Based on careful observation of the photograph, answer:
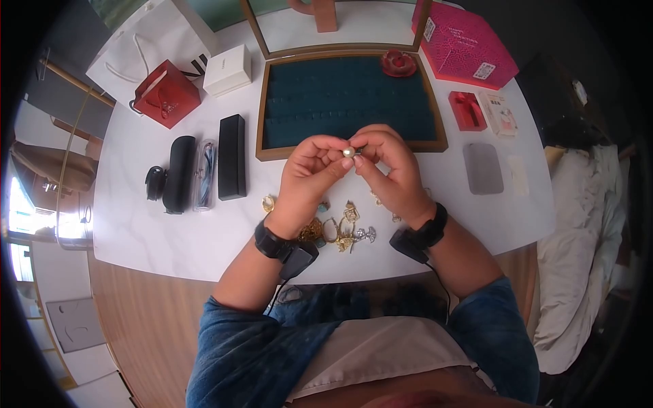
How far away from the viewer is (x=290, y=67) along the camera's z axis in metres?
0.389

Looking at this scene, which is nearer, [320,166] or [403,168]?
[403,168]

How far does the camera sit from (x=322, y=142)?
0.256 m

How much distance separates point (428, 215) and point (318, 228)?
17.8 centimetres

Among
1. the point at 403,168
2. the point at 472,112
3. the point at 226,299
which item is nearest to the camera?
the point at 403,168

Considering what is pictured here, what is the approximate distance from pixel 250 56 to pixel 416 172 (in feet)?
1.601

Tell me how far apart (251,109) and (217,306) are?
40.0 cm

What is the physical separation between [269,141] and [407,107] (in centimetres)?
27.3

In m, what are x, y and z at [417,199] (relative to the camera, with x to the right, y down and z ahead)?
(0.121, -0.005, 0.258)

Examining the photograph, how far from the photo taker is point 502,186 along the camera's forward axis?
299 millimetres

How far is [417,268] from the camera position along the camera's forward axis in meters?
0.349

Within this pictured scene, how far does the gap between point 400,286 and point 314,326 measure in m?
0.233

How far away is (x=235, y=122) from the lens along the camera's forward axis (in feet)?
1.228

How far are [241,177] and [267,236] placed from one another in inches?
6.24

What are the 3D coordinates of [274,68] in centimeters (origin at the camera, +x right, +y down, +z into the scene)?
(-11.5, -30.7, 39.2)

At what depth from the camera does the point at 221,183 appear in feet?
1.173

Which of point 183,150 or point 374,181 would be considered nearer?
point 374,181

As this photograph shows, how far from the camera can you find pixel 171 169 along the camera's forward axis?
366 millimetres

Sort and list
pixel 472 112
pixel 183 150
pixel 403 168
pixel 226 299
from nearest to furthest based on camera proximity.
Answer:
1. pixel 403 168
2. pixel 226 299
3. pixel 472 112
4. pixel 183 150

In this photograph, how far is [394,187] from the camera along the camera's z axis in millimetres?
251

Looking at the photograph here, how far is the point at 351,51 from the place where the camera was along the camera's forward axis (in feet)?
1.209

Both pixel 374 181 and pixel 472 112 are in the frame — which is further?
pixel 472 112

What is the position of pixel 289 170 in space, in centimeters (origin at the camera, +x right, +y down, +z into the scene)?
(-4.7, -4.3, 26.9)
